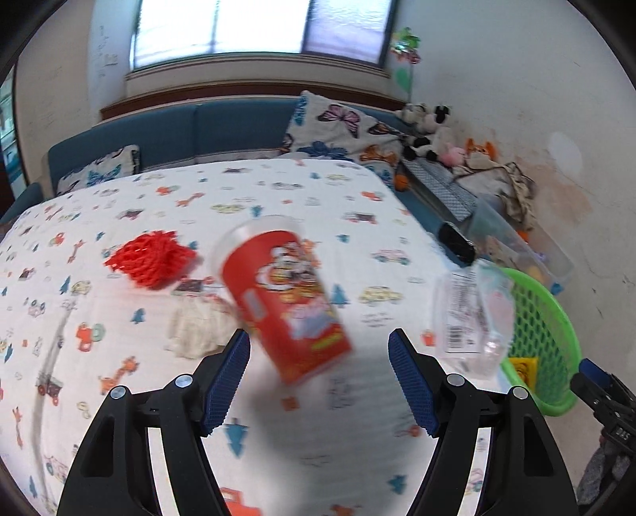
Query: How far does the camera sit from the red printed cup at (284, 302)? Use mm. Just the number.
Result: 159
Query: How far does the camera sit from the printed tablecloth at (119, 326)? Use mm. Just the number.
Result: 183
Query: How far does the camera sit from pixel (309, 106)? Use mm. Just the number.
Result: 951
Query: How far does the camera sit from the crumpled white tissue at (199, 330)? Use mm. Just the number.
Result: 158
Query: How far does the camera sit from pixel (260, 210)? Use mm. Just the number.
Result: 343
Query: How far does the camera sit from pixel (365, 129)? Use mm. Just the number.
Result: 1028
